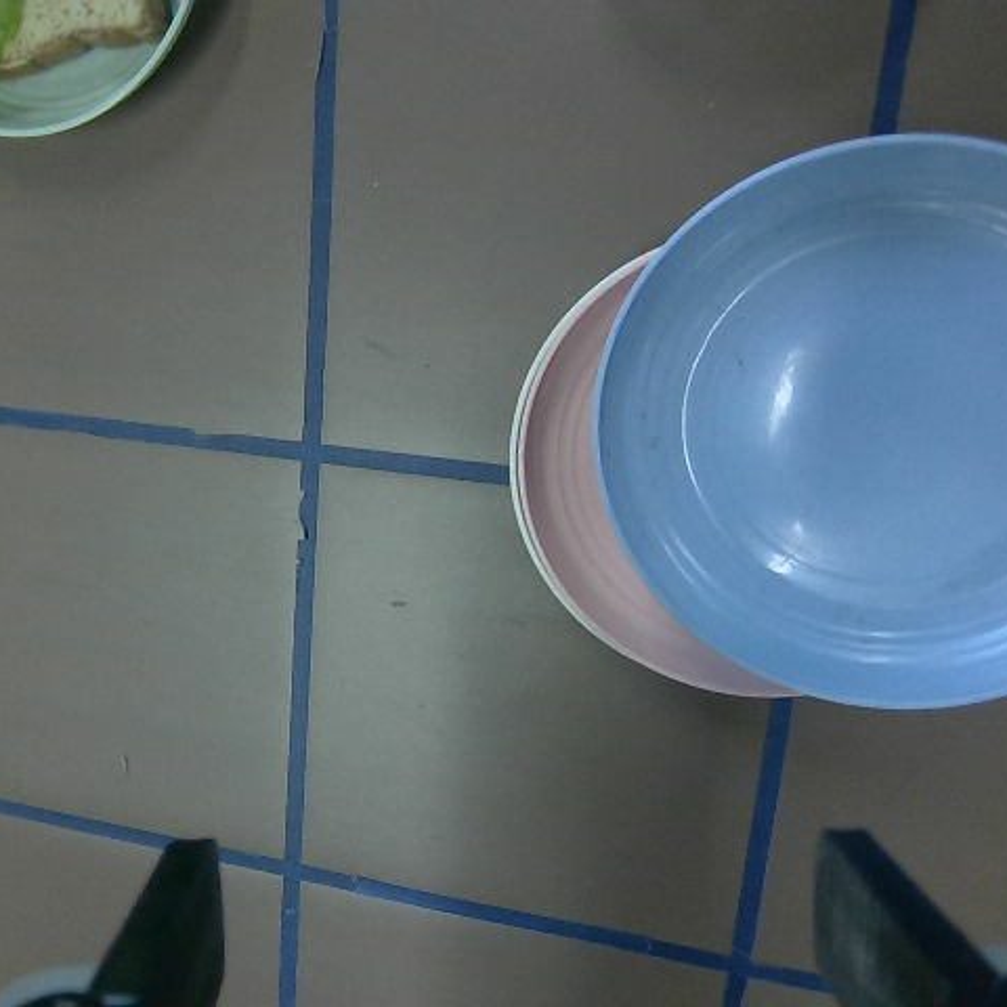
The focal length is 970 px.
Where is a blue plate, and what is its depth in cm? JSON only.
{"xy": [846, 424], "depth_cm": 39.8}
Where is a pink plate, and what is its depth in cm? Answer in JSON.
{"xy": [582, 561], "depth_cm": 45.2}
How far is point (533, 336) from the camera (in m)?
0.45
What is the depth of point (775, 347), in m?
0.39
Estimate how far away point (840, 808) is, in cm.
46.4
